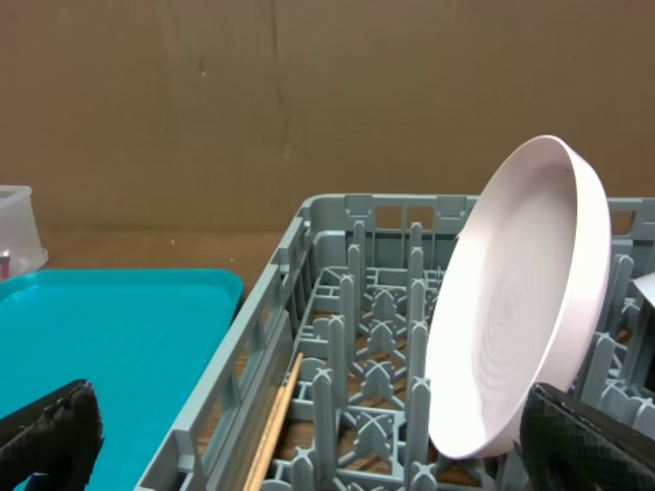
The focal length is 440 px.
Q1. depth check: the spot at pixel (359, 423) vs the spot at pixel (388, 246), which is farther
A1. The spot at pixel (388, 246) sits farther back.

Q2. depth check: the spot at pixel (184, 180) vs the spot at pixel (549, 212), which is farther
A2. The spot at pixel (184, 180) sits farther back.

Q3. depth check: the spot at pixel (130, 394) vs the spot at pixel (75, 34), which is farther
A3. The spot at pixel (75, 34) sits farther back.

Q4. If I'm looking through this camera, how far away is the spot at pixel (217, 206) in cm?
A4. Looks like 64.9 cm.

